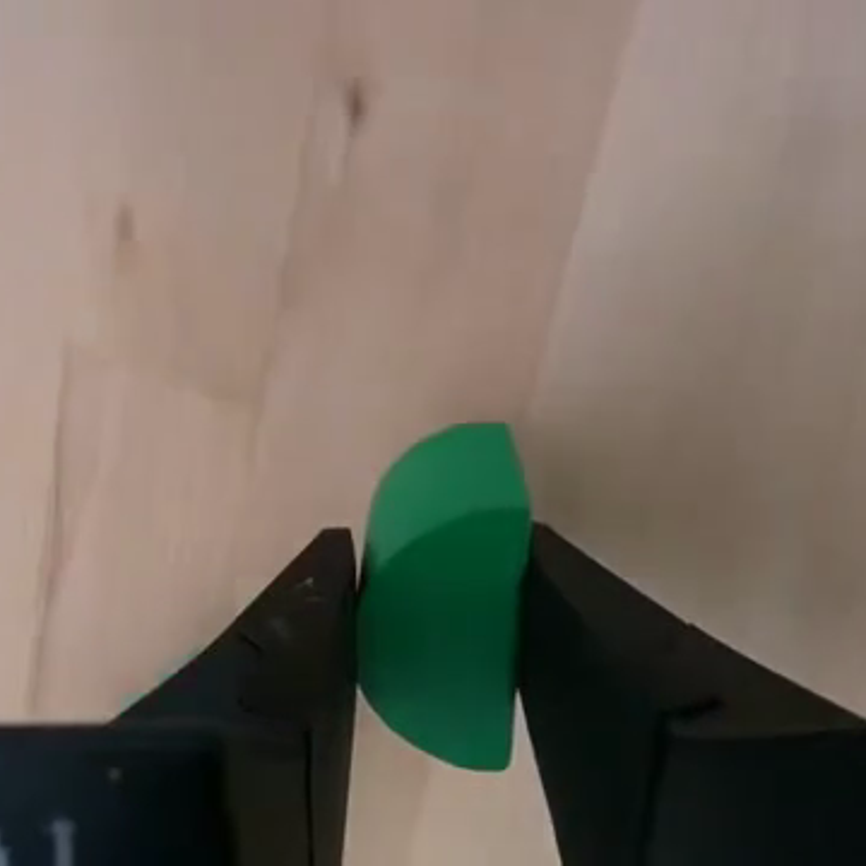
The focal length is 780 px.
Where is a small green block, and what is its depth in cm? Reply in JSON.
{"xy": [441, 590], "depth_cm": 9.4}
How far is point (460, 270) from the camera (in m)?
0.12
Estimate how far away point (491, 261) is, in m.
0.12
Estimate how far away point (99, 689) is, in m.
0.16
